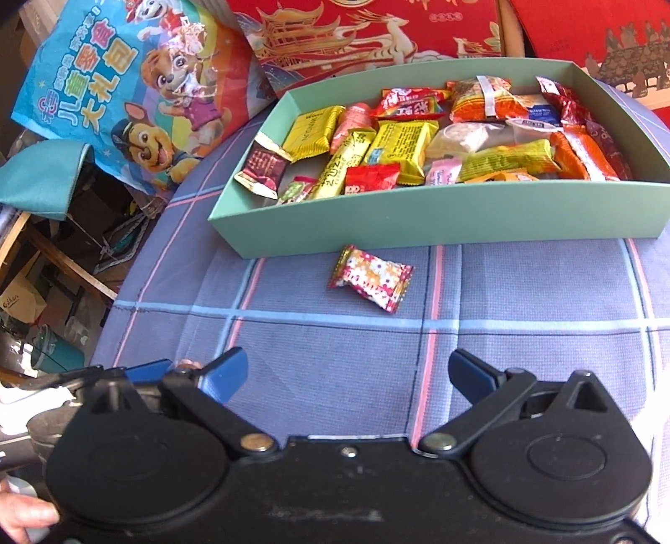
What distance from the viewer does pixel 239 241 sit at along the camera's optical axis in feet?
0.837

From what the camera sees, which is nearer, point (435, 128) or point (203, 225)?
point (435, 128)

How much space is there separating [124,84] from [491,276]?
0.586m

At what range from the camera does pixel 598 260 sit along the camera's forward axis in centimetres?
17.1

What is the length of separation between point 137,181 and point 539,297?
64.2cm

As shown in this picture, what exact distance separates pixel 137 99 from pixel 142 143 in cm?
8.1

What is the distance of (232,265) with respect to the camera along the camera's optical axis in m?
0.280

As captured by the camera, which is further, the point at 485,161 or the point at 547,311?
the point at 485,161

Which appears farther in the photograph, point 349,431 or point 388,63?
point 388,63

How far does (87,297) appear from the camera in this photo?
1.316 m

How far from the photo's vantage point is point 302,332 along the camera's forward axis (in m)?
0.218

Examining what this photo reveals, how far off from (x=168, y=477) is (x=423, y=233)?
8.01 inches

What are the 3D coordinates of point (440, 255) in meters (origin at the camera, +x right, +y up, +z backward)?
(0.067, 0.015, -0.217)

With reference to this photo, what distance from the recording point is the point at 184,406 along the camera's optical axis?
2.61 inches

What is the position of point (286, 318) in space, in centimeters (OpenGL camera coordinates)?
(-4.5, -3.2, -22.9)

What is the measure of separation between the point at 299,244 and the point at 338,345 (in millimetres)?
89

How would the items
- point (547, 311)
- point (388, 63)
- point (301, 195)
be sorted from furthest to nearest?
point (388, 63) → point (301, 195) → point (547, 311)

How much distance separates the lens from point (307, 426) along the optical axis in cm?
18.0

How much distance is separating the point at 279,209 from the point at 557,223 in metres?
0.196

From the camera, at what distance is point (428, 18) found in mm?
258

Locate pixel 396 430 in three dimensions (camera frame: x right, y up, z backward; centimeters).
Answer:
(2.9, -8.9, -16.3)

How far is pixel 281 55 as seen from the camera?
13.19 inches

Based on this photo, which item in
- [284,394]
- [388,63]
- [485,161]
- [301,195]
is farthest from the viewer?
[388,63]
